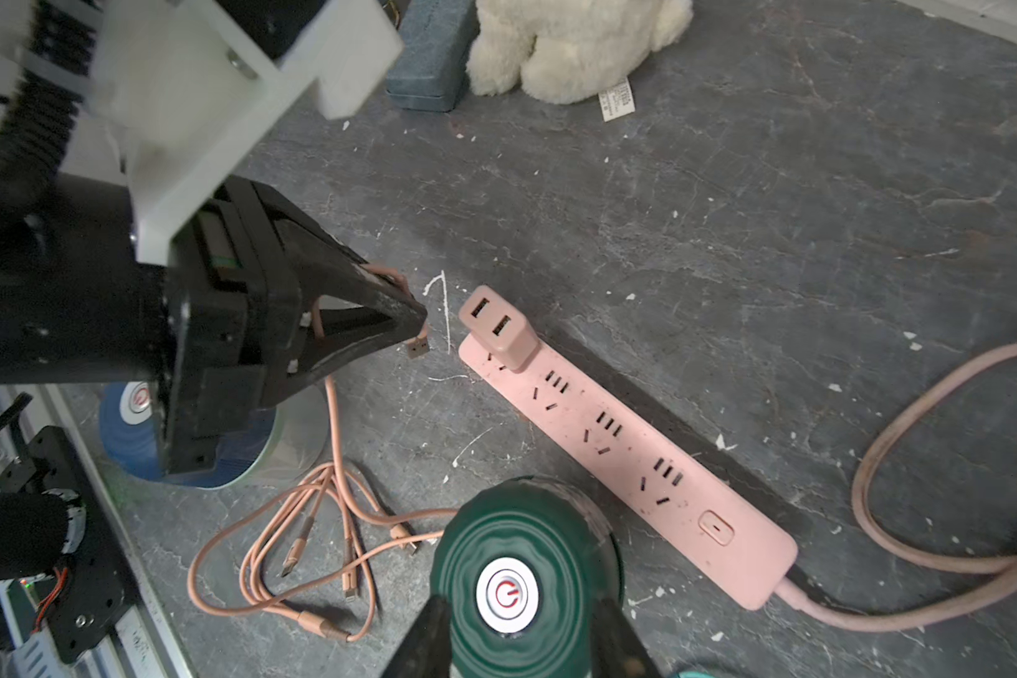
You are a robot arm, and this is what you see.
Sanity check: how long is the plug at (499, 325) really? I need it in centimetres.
I'd put the plug at (499, 325) at 4.9 centimetres.
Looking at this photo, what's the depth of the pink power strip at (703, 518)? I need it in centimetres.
23.4 centimetres.
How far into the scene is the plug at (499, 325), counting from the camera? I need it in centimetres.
Maybe 24.2 centimetres.
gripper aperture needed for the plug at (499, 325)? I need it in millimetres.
It measures about 28 millimetres.
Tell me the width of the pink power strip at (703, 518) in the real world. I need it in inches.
1.7 inches, roughly.
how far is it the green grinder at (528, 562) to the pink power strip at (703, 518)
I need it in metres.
Straight line: 0.117 metres.
